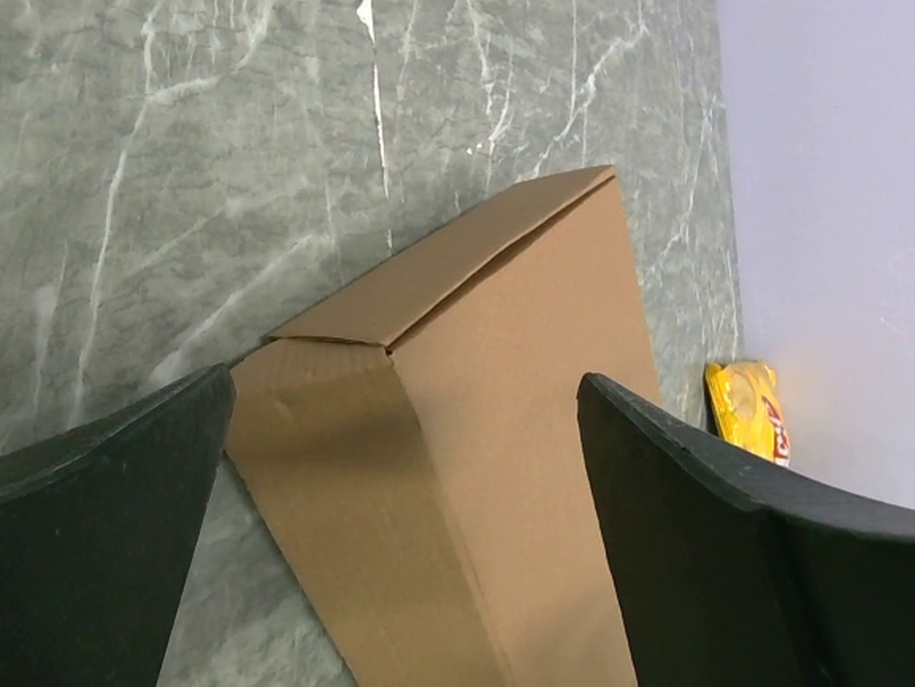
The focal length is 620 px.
1. Is the gap between the fingertips and the cardboard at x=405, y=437 smaller than 87 millimetres? (Y/N)
Y
